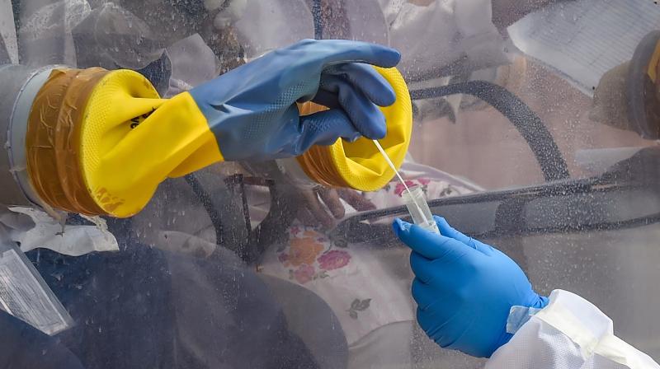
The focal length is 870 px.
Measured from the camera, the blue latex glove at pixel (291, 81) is 688 millimetres away.
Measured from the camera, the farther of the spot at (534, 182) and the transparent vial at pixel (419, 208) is the spot at (534, 182).
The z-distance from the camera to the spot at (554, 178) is 1160 millimetres.
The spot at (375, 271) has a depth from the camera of 1022 millimetres.
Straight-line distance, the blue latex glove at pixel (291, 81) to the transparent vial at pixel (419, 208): 198 millimetres.
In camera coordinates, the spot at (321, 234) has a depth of 980 millimetres.
